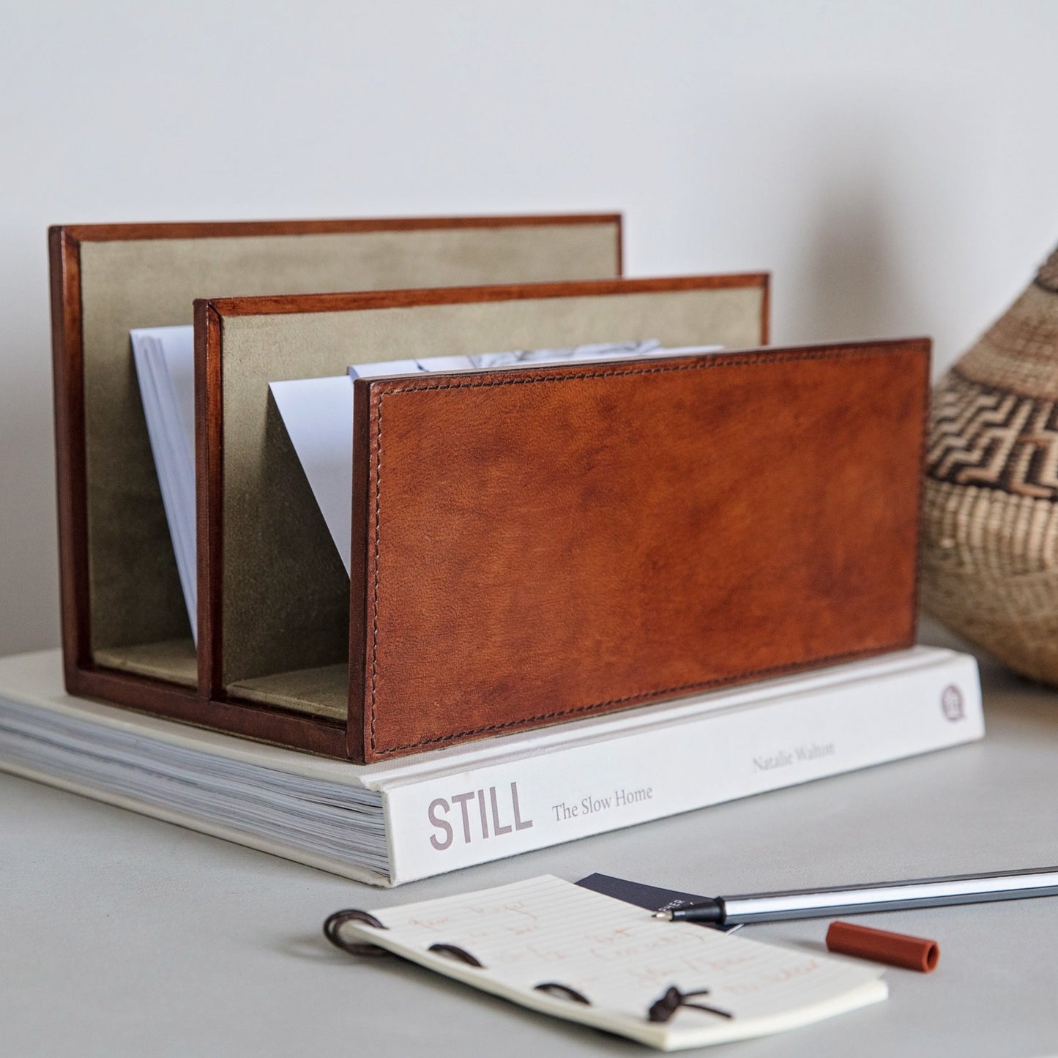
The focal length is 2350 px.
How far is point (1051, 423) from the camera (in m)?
0.876
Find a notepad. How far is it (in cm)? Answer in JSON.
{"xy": [620, 964], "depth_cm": 61.9}
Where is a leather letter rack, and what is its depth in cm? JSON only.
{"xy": [530, 513], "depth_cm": 72.8}
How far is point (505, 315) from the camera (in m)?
0.809
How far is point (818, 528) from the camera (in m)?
0.826
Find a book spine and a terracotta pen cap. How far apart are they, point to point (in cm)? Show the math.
Book spine: at (675, 768), depth ≈ 75.4 cm
Terracotta pen cap: at (884, 946), depth ≈ 63.6 cm
Offset in the image plane ≈ 6.1 cm
Depth offset = 75.4 - 63.6 = 11.8 cm
Distance = √(offset in the image plane² + depth offset²) = √(6.1² + 11.8²) = 13.3 cm
